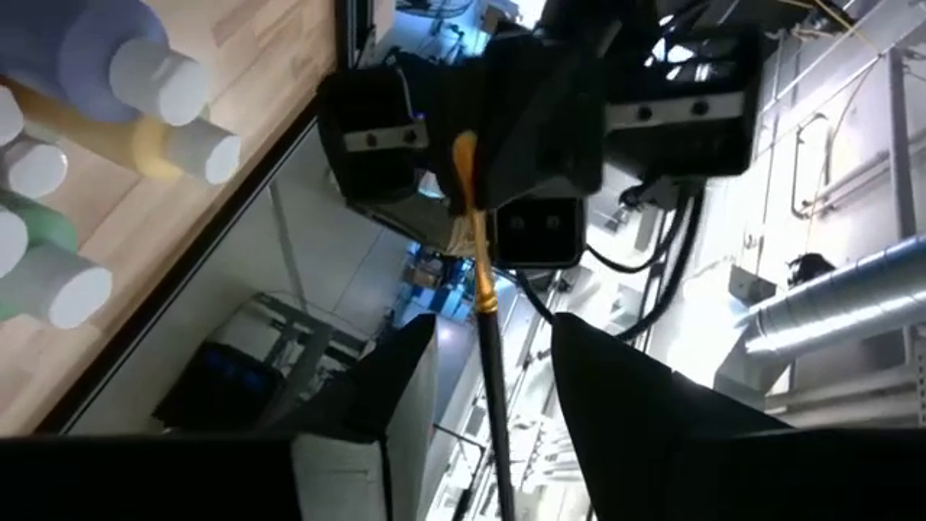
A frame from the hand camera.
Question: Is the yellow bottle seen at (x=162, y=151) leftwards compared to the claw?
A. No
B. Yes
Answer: B

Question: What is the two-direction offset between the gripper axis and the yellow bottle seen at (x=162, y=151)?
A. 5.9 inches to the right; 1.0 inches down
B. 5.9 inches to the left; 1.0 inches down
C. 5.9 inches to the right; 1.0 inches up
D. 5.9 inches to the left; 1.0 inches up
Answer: D

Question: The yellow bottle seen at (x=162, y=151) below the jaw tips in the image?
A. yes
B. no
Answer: B

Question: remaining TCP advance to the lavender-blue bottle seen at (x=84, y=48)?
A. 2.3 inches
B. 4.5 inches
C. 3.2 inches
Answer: C

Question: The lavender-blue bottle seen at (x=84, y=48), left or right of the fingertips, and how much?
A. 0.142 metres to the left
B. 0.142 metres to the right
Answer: A

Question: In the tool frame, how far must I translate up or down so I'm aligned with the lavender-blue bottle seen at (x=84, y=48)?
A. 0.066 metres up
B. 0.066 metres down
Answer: A

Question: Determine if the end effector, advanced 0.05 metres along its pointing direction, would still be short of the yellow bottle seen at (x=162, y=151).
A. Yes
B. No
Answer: A

